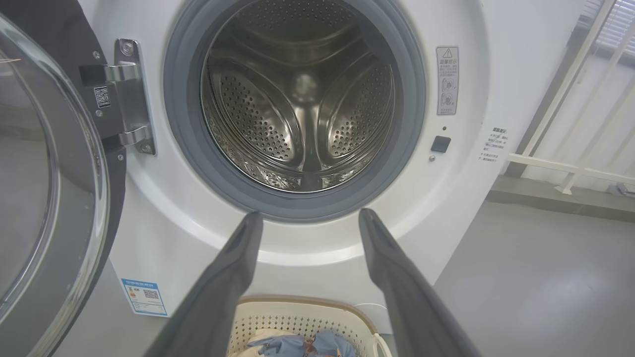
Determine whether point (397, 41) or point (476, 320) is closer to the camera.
point (397, 41)
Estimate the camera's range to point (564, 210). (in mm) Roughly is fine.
1292 mm
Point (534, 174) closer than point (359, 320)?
no
